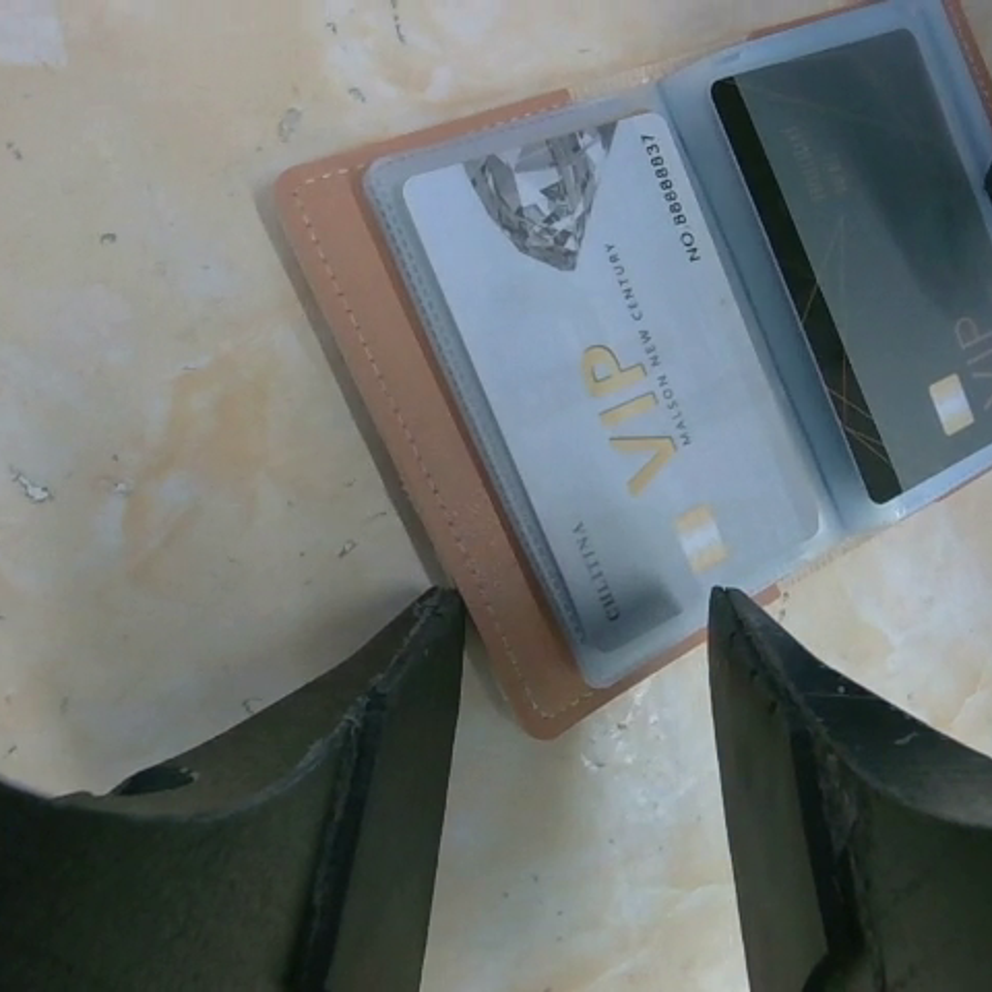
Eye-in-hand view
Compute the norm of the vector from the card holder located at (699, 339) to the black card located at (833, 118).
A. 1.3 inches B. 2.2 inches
B. 2.2 inches

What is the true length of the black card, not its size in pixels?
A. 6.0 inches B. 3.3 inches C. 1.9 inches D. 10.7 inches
B. 3.3 inches

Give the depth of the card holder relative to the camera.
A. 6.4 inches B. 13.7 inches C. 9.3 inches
A. 6.4 inches

